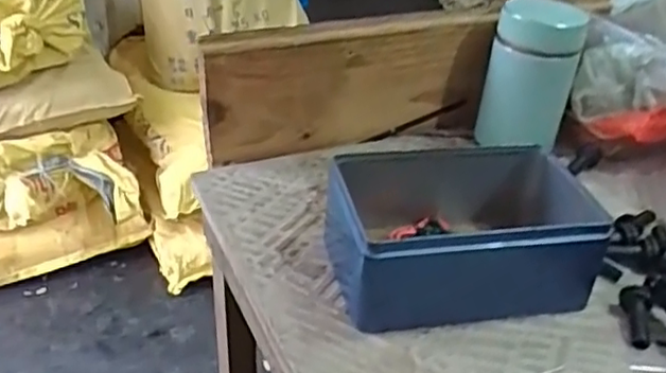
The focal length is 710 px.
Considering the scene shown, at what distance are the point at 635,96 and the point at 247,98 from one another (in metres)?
0.304

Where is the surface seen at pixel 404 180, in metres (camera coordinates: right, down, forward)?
(0.045, -0.004, 0.450)

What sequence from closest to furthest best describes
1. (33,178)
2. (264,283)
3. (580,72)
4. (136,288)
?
(264,283) < (580,72) < (33,178) < (136,288)

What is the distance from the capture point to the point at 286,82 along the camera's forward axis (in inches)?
20.39

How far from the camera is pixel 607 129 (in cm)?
56.4

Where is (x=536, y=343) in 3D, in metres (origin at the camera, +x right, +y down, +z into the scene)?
(0.112, 0.087, 0.392)

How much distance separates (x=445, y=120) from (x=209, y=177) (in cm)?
20.9

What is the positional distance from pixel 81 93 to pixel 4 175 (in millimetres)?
244

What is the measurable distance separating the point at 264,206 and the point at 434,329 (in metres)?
0.156

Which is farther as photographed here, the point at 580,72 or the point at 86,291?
the point at 86,291

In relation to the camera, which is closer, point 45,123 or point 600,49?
point 600,49

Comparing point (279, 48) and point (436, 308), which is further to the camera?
point (279, 48)

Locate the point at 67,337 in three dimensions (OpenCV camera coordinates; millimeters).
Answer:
(-581, 331, 1546)

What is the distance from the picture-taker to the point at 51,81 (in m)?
1.563

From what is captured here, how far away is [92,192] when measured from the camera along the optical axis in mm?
1629

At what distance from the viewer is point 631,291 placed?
413mm

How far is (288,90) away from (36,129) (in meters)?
1.243

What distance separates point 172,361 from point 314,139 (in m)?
1.049

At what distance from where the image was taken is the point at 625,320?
0.409m

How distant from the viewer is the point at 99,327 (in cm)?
157.4

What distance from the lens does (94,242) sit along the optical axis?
1716 millimetres

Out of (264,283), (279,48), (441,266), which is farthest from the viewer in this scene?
(279,48)

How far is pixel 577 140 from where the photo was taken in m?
0.586
